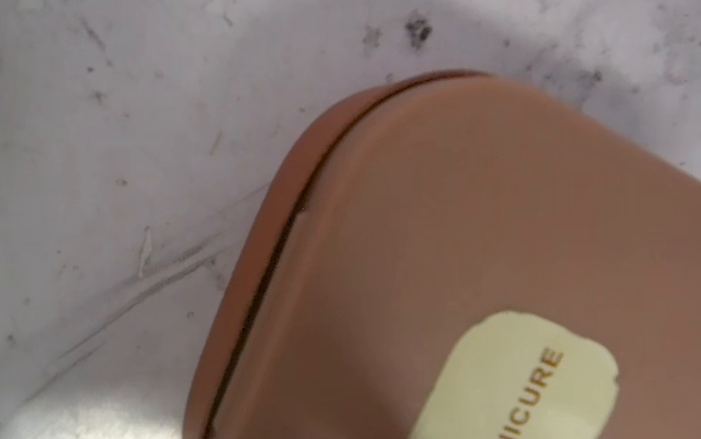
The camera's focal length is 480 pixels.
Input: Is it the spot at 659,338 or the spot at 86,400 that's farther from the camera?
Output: spot at 659,338
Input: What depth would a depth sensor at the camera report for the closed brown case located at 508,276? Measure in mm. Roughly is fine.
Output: 99
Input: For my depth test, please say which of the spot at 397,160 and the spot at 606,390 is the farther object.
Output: spot at 606,390
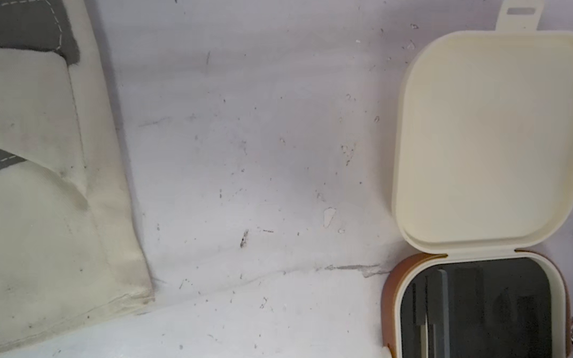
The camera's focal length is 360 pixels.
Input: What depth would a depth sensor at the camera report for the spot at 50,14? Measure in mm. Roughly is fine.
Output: 196
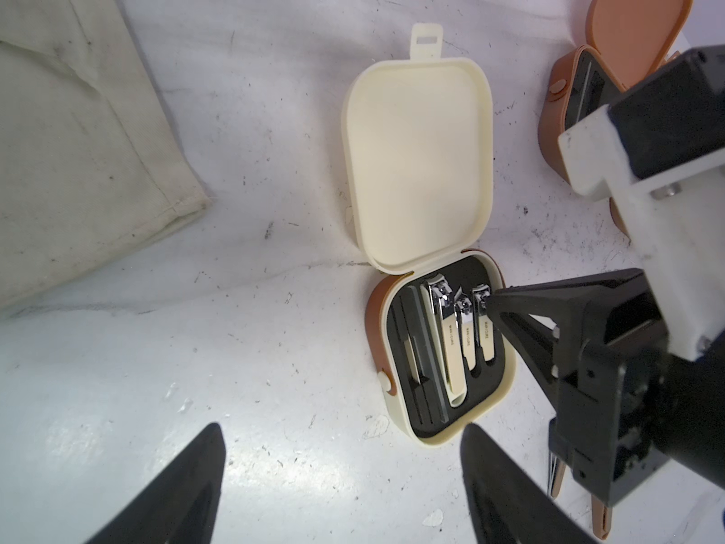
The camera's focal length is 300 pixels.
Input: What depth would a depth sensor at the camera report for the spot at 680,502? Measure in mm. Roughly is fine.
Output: 423
